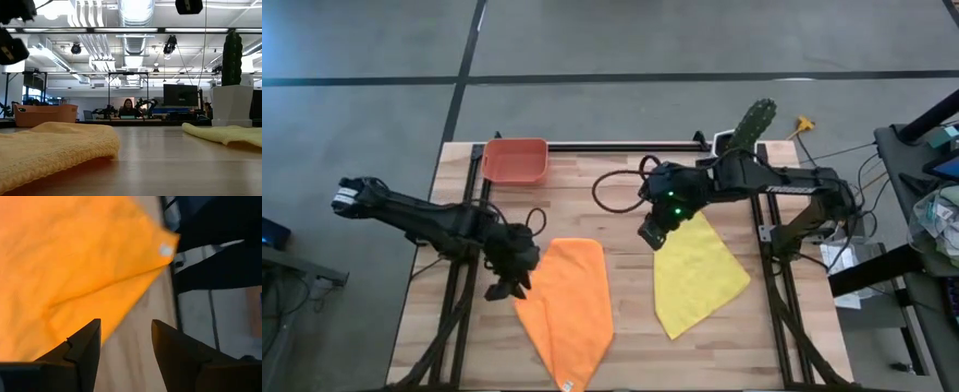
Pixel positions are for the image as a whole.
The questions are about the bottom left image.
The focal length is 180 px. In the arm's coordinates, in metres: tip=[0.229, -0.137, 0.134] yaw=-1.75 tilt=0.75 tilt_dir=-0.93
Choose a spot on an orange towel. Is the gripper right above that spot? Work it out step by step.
Orange towel: pixel (28, 266)
Spot straight below the gripper: (62, 327)
Error right in the picture ≈ -0.044 m
Error up in the picture ≈ 0.068 m
Picture right, in the arm's axes = (cos(yaw), sin(yaw)) = (cos(-1.75), sin(-1.75)) = (-0.178, -0.984)
Picture up, in the arm's axes = (-sin(yaw), cos(yaw)) = (0.984, -0.178)
Move = error right × picture right + error up × picture up = -0.044 × (-0.178, -0.984) + 0.068 × (0.984, -0.178) = (0.075, 0.031) m
Goal = tip + move = (0.229, -0.137) + (0.075, 0.031) = (0.304, -0.106) m
Distance to move = √(0.075² + 0.031²) = 0.081 m
Lined up (within 0.02 m)? 0.081 ≥ 0.02, so no
